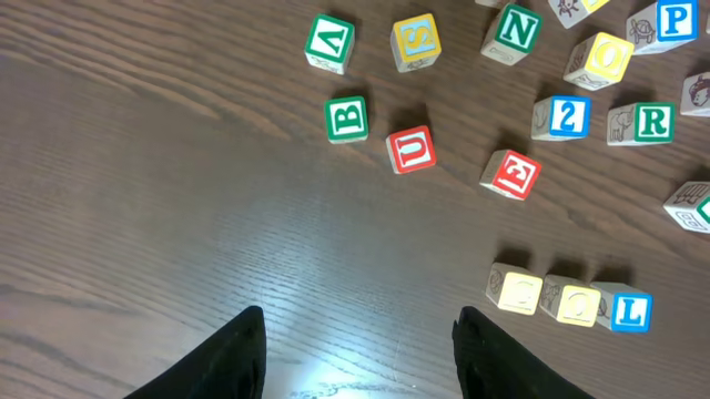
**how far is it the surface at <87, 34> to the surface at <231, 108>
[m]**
0.132

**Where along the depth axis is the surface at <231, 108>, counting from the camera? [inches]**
11.7

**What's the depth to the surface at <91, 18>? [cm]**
29.2

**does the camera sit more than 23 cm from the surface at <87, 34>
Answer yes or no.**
yes

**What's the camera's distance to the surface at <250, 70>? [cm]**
29.5

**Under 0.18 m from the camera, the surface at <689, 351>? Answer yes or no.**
no

